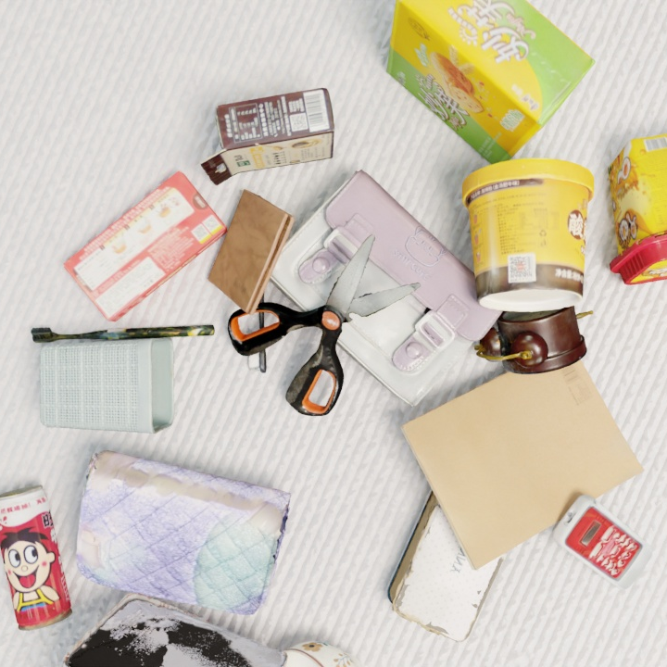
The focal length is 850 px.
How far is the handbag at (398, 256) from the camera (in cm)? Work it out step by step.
Edge pixels: (310, 217), (461, 358)
Real size parallel to the image plane ≈ 20.2 cm
Size in the image = √((461 − 310)² + (358 − 217)²) = 207 px
Distance from the camera = focal length × real size / size in the image = 850 × 20.2 / 207 = 82.9 cm
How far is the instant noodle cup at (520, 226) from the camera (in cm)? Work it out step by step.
Edge pixels: (527, 158), (527, 313)
Real size parallel to the image plane ≈ 14.0 cm
Size in the image = 313 − 158 = 155 px
Distance from the camera = focal length × real size / size in the image = 850 × 14.0 / 155 = 76.8 cm
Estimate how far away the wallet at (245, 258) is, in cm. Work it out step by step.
Edge pixels: (269, 202), (230, 299)
Real size parallel to the image plane ≈ 10.1 cm
Size in the image = √((269 − 230)² + (299 − 202)²) = 105 px
Distance from the camera = focal length × real size / size in the image = 850 × 10.1 / 105 = 81.8 cm
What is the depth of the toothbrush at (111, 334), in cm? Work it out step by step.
Edge pixels: (31, 336), (214, 332)
Real size parallel to the image plane ≈ 18.6 cm
Size in the image = √((214 − 31)² + (336 − 332)²) = 183 px
Distance from the camera = focal length × real size / size in the image = 850 × 18.6 / 183 = 86.4 cm
